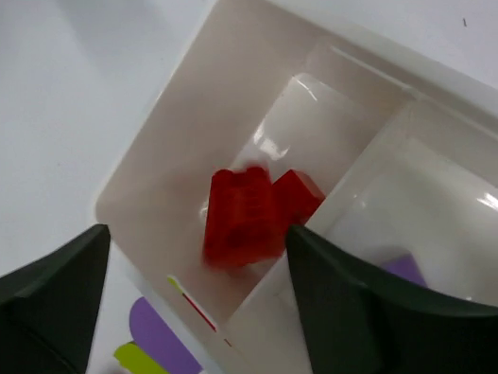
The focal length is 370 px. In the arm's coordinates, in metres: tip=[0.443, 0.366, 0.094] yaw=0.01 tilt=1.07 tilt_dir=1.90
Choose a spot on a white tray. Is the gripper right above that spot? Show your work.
White tray: at (150, 175)
Where the gripper would land: (226, 232)
Offset right in the picture ≈ -0.049 m
Offset up in the picture ≈ 0.031 m
Picture right, in the arm's axes = (cos(yaw), sin(yaw)) = (cos(0.01), sin(0.01)) = (1.000, 0.010)
Picture up, in the arm's axes = (-sin(yaw), cos(yaw)) = (-0.010, 1.000)
Move = offset right × picture right + offset up × picture up = -0.049 × (1.000, 0.010) + 0.031 × (-0.010, 1.000) = (-0.049, 0.031) m
Target = tip + move = (0.443, 0.366) + (-0.049, 0.031) = (0.394, 0.397) m
Distance to move = √((-0.049)² + 0.031²) = 0.058 m
Lined up (within 0.02 m)? 0.058 ≥ 0.02, so no
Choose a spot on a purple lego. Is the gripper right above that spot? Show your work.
Purple lego: at (405, 268)
Where the gripper would land: (226, 232)
Offset right in the picture ≈ 0.072 m
Offset up in the picture ≈ -0.019 m
Picture right, in the arm's axes = (cos(yaw), sin(yaw)) = (cos(0.01), sin(0.01)) = (1.000, 0.010)
Picture up, in the arm's axes = (-sin(yaw), cos(yaw)) = (-0.010, 1.000)
Move = offset right × picture right + offset up × picture up = 0.072 × (1.000, 0.010) + (-0.019) × (-0.010, 1.000) = (0.072, -0.018) m
Target = tip + move = (0.443, 0.366) + (0.072, -0.018) = (0.515, 0.348) m
Distance to move = √(0.072² + (-0.018)²) = 0.074 m
Lined up (within 0.02 m)? 0.074 ≥ 0.02, so no
